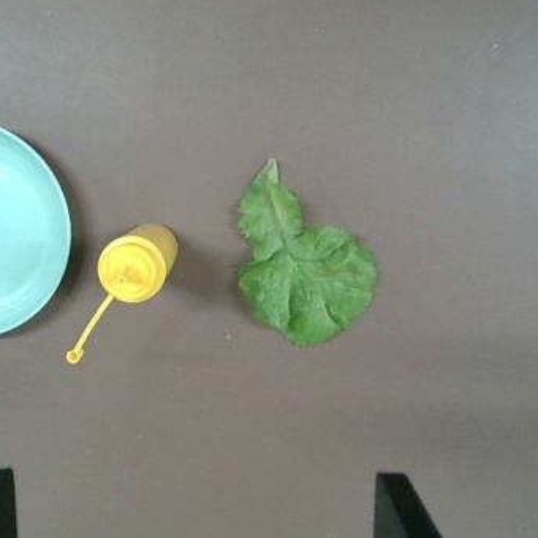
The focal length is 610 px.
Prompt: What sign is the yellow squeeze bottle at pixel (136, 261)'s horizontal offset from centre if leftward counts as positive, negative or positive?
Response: positive

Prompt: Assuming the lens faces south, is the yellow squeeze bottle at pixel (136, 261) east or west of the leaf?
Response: east

